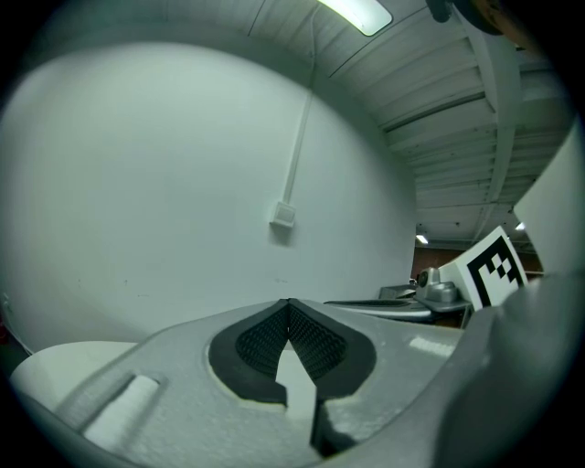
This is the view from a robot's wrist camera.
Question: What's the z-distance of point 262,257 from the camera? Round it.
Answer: 54 cm

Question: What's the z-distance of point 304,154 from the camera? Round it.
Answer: 64 cm

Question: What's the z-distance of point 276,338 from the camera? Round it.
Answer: 9 cm

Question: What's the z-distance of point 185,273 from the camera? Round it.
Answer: 40 cm

